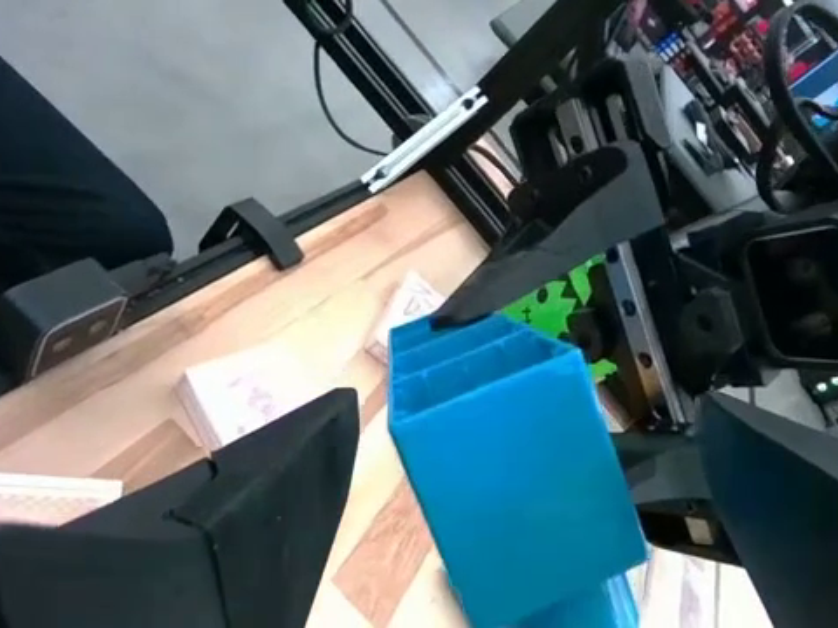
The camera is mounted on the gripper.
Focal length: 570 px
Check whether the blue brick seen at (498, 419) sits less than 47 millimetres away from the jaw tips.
Yes

